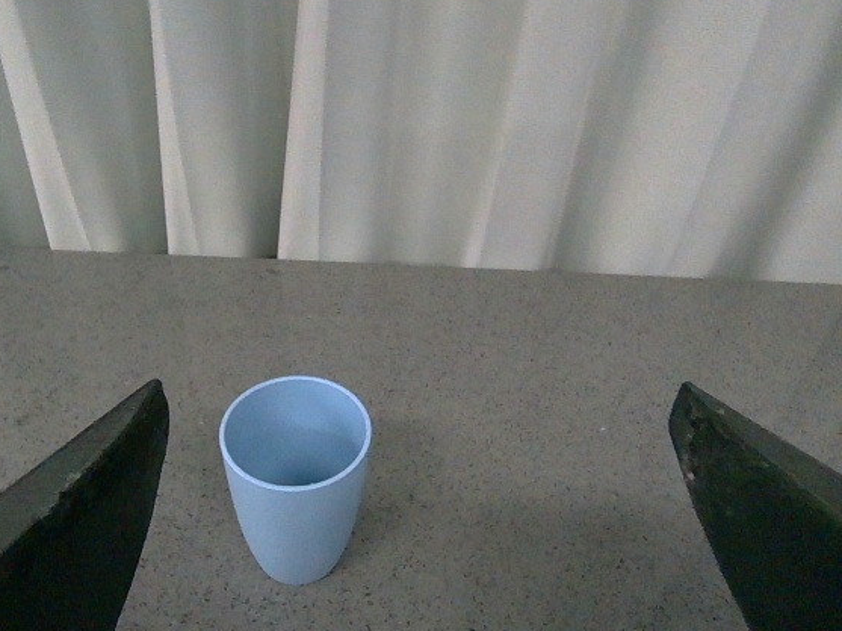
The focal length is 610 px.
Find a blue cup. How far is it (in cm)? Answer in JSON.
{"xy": [295, 435], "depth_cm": 36.2}
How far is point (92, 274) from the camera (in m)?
0.632
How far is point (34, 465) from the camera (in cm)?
41.2
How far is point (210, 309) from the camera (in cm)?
58.2
